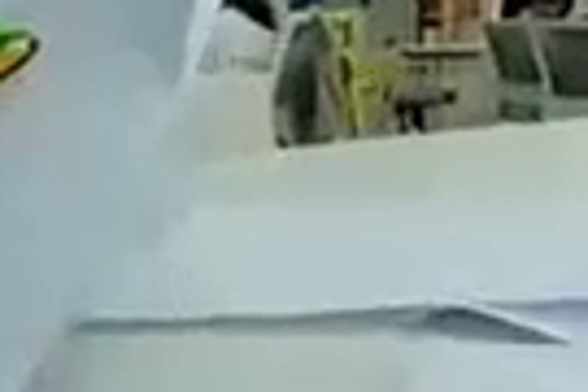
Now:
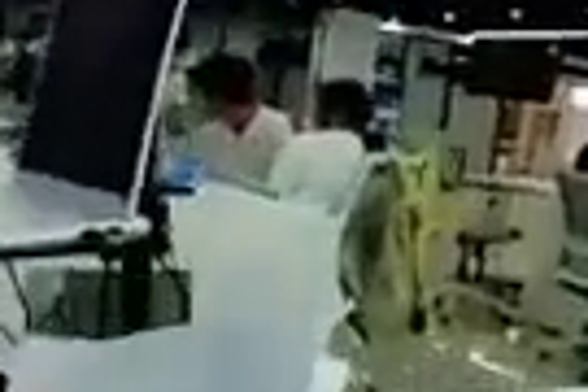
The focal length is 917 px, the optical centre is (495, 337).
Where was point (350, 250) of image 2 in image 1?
[284, 114]
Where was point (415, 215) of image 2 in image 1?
[347, 68]
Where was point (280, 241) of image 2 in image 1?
[213, 110]
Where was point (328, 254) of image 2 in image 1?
[263, 117]
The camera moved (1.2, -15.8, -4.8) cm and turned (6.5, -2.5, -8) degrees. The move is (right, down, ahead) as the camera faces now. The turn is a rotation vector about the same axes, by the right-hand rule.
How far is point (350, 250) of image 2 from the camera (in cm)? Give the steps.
Same point in image 1: (284, 114)
Lens distortion: too large to triangulate
Estimated depth ≈ 278.8 cm
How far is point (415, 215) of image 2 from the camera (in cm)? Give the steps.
Same point in image 1: (347, 68)
Lens distortion: too large to triangulate
Estimated depth ≈ 274.1 cm
